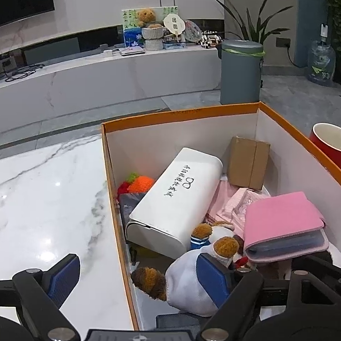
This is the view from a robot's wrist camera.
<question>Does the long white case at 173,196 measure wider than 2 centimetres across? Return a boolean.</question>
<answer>true</answer>
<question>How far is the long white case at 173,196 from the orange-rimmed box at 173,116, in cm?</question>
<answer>10.7 centimetres</answer>
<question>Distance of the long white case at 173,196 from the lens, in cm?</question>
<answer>25.0 centimetres</answer>
